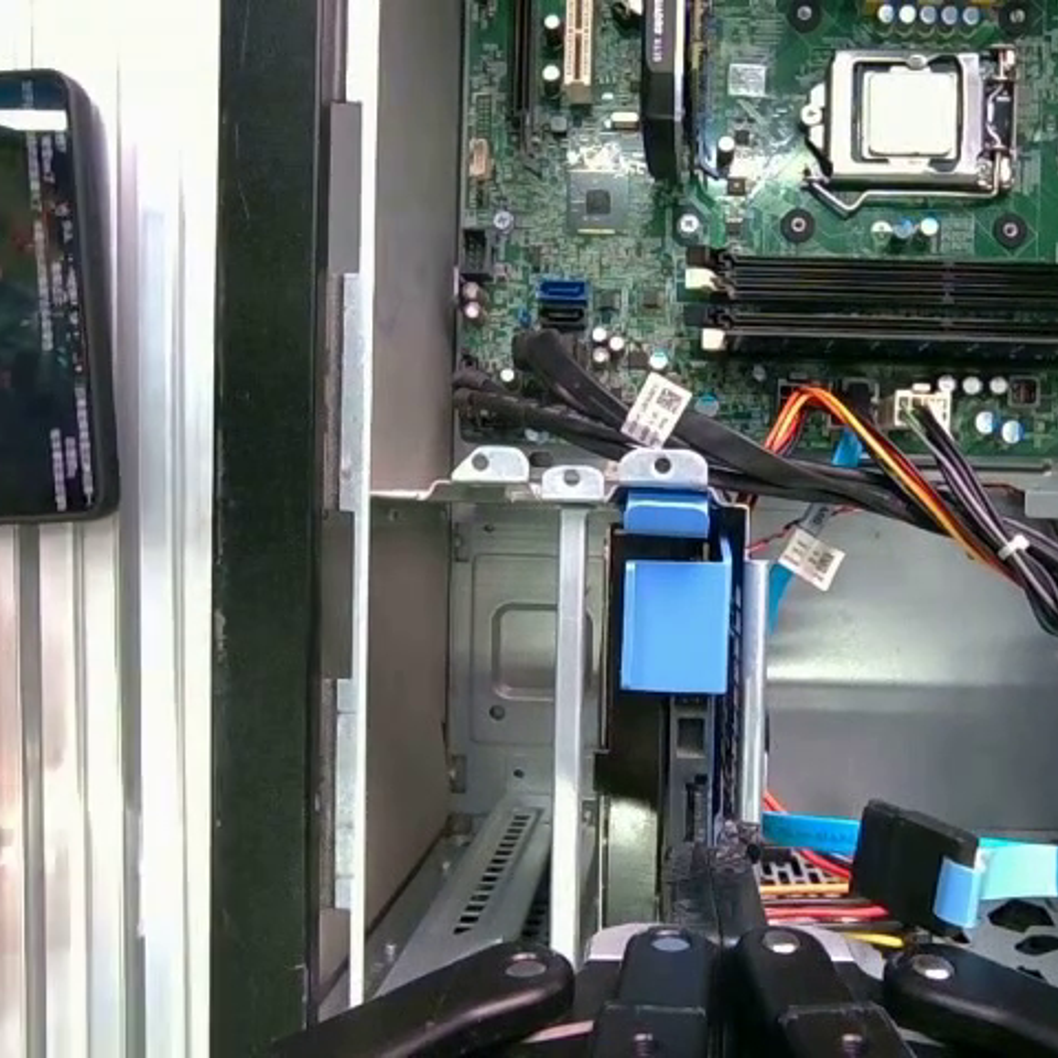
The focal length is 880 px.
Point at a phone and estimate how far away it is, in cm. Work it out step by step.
Pixel: (27, 298)
Endpoints: (33, 71), (33, 521)
Apparent span = 521 - 71 = 450 px
Physical span: about 16.5 cm
Distance = focal length * physical span / apparent span = 880 * 16.5 / 450 = 32.3 cm
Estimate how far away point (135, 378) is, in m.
0.333
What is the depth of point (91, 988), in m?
0.344
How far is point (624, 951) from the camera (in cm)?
11.4
